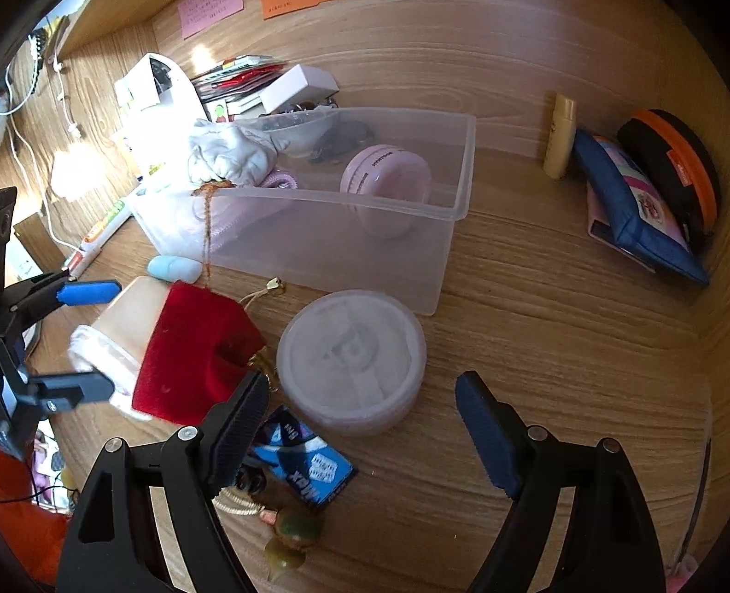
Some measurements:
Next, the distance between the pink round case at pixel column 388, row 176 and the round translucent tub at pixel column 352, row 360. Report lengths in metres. 0.112 metres
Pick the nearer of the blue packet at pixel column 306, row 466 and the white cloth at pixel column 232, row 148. The blue packet
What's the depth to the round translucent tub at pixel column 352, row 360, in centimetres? 11.7 centimetres
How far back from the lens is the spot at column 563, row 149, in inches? 8.6 inches
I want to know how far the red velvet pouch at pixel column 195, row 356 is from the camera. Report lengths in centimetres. 11.3 centimetres
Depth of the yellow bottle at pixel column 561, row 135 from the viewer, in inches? 8.3 inches
